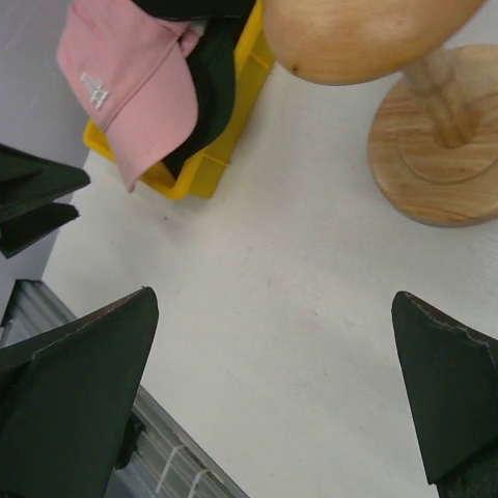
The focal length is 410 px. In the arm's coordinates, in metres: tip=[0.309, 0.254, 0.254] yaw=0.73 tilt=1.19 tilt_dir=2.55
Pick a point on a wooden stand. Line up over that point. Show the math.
Wooden stand: at (467, 134)
Going straight down, the gripper lands at: (432, 329)
Error right in the picture ~ 0.048 m
Error up in the picture ~ 0.147 m
Picture right, in the arm's axes = (cos(yaw), sin(yaw)) = (cos(0.73), sin(0.73)) = (0.745, 0.667)
Picture up, in the arm's axes = (-sin(yaw), cos(yaw)) = (-0.667, 0.745)
Move = error right * picture right + error up * picture up = 0.048 * (0.745, 0.667) + 0.147 * (-0.667, 0.745) = (-0.062, 0.142) m
New position = tip + move = (0.309, 0.254) + (-0.062, 0.142) = (0.247, 0.396) m
Distance to move = sqrt((-0.062)**2 + 0.142**2) = 0.155 m
Lined up before the move (within 0.02 m)? 0.155 >= 0.02, so no
